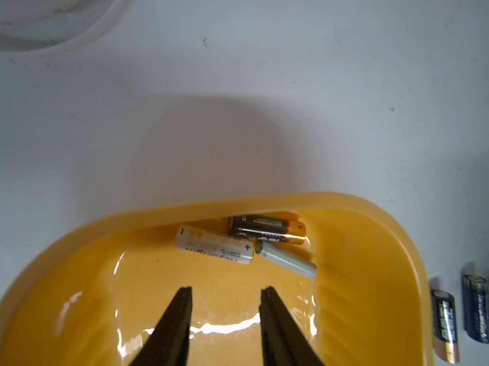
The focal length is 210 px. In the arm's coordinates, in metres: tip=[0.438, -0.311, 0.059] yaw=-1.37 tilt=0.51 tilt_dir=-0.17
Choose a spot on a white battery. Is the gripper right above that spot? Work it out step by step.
White battery: pixel (194, 239)
Going straight down, the gripper lands at: (215, 261)
Offset right in the image ≈ -0.014 m
Offset up in the image ≈ 0.017 m
Image right, in the arm's axes = (cos(yaw), sin(yaw)) = (cos(-1.37), sin(-1.37)) = (0.199, -0.980)
Image up, in the arm's axes = (-sin(yaw), cos(yaw)) = (0.980, 0.199)
Move = offset right × image right + offset up × image up = -0.014 × (0.199, -0.980) + 0.017 × (0.980, 0.199) = (0.014, 0.017) m
Target = tip + move = (0.438, -0.311) + (0.014, 0.017) = (0.452, -0.294) m
Length of the move = √(0.014² + 0.017²) = 0.022 m
Lined up (within 0.02 m)? 0.022 ≥ 0.02, so no
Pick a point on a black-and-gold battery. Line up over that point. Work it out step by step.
Black-and-gold battery: pixel (270, 229)
Going straight down, the gripper lands at: (215, 261)
Offset right in the image ≈ 0.033 m
Offset up in the image ≈ 0.021 m
Image right, in the arm's axes = (cos(yaw), sin(yaw)) = (cos(-1.37), sin(-1.37)) = (0.199, -0.980)
Image up, in the arm's axes = (-sin(yaw), cos(yaw)) = (0.980, 0.199)
Move = offset right × image right + offset up × image up = 0.033 × (0.199, -0.980) + 0.021 × (0.980, 0.199) = (0.027, -0.028) m
Target = tip + move = (0.438, -0.311) + (0.027, -0.028) = (0.465, -0.339) m
Length of the move = √(0.027² + (-0.028)²) = 0.039 m
Already lined up (within 0.02 m)? 0.039 ≥ 0.02, so no
